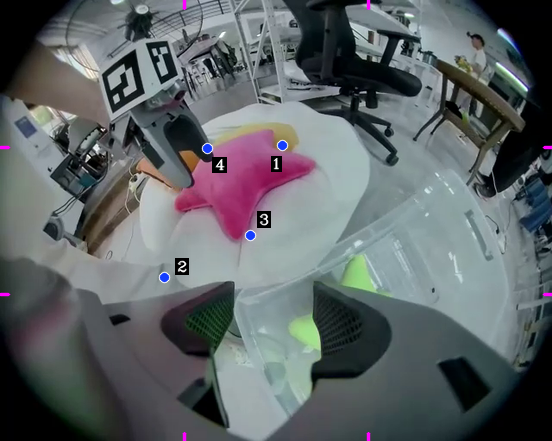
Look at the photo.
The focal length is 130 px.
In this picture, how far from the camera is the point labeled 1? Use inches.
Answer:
About 15.7in.
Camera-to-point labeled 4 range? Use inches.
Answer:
About 8.0in.
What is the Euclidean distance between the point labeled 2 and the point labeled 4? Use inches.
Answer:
About 16.6in.
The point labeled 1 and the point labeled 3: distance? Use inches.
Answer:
About 12.3in.
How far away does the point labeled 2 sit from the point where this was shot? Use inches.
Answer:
About 13.0in.
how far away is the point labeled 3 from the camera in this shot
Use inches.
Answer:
About 10.5in.
